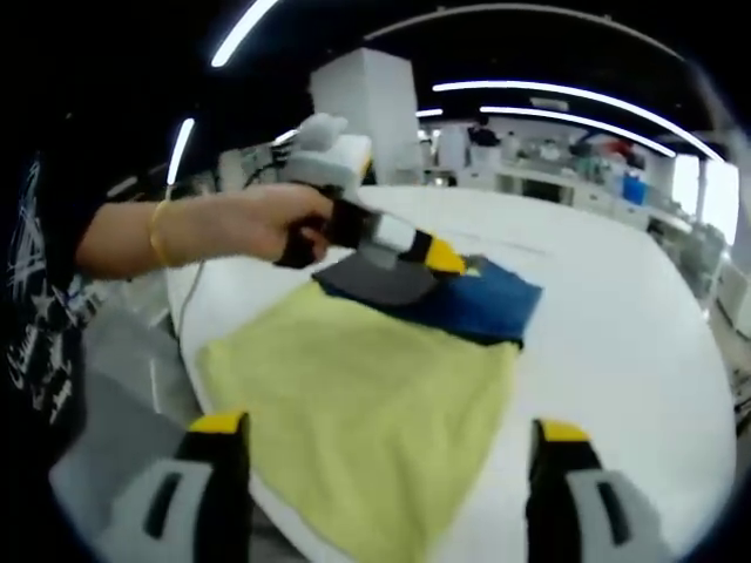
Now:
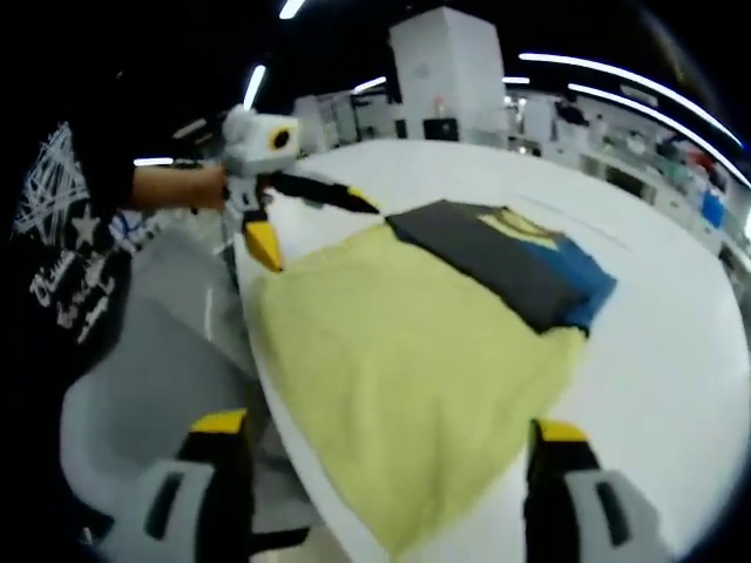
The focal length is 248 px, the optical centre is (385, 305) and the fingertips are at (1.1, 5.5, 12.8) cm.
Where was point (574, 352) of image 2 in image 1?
[510, 365]
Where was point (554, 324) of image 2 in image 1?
[487, 343]
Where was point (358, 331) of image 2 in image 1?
[303, 388]
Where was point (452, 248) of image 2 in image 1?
[379, 294]
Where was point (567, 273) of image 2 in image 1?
[492, 294]
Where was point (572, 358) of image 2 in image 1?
[509, 371]
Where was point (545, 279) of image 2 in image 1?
[472, 304]
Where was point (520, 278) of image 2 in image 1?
[448, 308]
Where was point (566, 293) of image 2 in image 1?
[494, 312]
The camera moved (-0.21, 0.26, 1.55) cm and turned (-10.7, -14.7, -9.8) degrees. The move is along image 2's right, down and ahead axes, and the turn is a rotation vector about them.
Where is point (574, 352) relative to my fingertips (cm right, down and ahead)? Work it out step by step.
In image 1: (510, 365)
Lens distortion: too large to triangulate
Depth by eye ≈ 17.1 cm
Right of the camera ≈ 16.9 cm
Down from the camera ≈ 4.2 cm
Offset = (right, down, depth) - fingertips = (16.9, 4.2, 17.1) - (1.1, 5.5, 12.8) = (15.8, -1.3, 4.3) cm
Would closing now pinch that exact spot? no
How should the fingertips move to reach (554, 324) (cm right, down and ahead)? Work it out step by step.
In image 1: (487, 343)
Lens distortion: too large to triangulate
Depth by eye ≈ 19.8 cm
Right of the camera ≈ 16.3 cm
Down from the camera ≈ 1.8 cm
Offset = (right, down, depth) - fingertips = (16.3, 1.8, 19.8) - (1.1, 5.5, 12.8) = (15.2, -3.7, 7.0) cm
Would closing now pinch that exact spot? no
